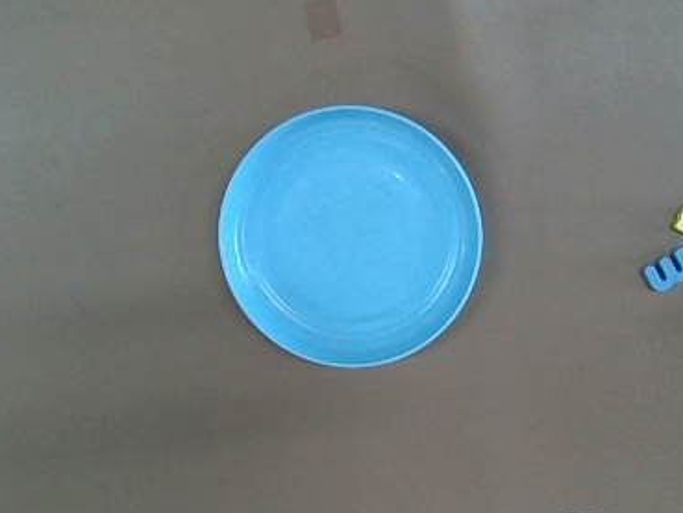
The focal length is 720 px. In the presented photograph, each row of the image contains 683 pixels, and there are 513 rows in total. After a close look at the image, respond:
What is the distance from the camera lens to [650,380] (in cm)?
56.0

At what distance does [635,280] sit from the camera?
548 millimetres

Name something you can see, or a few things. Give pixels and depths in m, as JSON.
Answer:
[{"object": "blue plate", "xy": [350, 234], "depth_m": 0.558}]

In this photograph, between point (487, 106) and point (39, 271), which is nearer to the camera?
point (487, 106)

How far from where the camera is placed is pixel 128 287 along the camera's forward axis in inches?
23.07

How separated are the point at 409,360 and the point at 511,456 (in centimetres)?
11.8

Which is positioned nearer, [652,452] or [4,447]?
[652,452]

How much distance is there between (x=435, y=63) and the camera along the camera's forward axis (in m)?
0.54

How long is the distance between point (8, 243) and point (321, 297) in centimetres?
25.2

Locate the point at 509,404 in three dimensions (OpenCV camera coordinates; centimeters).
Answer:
(13.7, 12.1, 57.3)

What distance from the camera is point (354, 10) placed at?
535 mm

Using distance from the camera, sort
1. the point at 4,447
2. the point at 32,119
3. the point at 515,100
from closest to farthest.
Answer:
the point at 515,100
the point at 32,119
the point at 4,447

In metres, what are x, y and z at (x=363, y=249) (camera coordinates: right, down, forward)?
(0.018, -0.006, 0.559)

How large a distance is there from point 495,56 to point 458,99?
42 millimetres

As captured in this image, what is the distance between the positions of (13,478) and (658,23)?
633 mm

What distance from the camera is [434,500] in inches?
23.31

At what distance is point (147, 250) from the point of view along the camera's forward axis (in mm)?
579

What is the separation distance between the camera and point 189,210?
22.49 inches
